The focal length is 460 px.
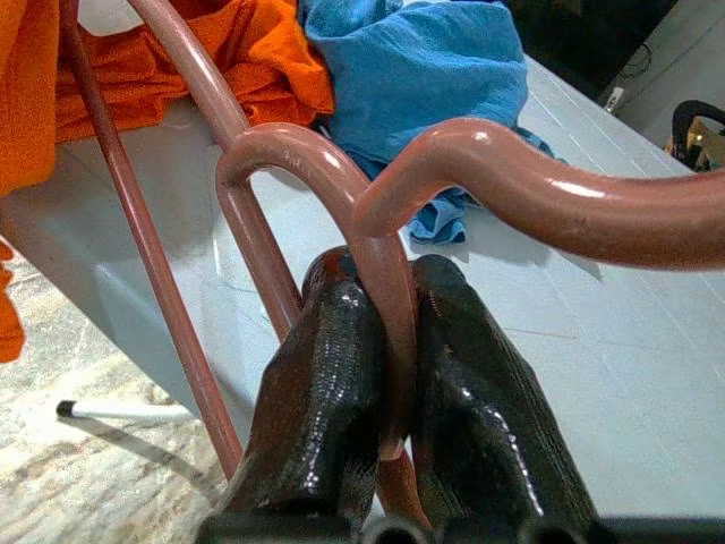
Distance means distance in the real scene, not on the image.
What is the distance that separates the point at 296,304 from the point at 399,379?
39 millimetres

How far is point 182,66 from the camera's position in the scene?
0.106 metres

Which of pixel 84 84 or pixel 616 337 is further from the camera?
pixel 616 337

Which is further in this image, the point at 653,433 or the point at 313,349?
the point at 653,433

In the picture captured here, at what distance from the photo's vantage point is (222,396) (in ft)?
0.539

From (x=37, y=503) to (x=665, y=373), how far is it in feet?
2.803

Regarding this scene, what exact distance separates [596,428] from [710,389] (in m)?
0.134

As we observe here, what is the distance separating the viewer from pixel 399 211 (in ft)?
0.211

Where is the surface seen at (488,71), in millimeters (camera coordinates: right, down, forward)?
(80, -123, 288)

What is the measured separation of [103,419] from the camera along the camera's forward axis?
80.6 cm

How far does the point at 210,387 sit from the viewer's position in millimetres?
157

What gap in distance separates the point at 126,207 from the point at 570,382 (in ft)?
0.758

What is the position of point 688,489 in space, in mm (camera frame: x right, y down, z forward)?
(162, 110, 228)

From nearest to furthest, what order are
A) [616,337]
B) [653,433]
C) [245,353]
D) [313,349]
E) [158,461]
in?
[313,349] < [245,353] < [653,433] < [616,337] < [158,461]

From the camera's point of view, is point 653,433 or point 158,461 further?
point 158,461

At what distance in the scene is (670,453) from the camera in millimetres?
240

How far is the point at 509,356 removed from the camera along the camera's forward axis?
0.064 metres

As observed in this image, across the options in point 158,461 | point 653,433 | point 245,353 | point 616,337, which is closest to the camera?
point 245,353

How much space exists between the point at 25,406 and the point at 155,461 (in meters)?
0.236

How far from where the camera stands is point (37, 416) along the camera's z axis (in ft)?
2.540

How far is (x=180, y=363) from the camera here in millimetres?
163

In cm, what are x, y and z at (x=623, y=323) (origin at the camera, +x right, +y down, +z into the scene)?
(17.7, 3.8, 31.0)

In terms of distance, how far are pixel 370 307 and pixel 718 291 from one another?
1.578ft
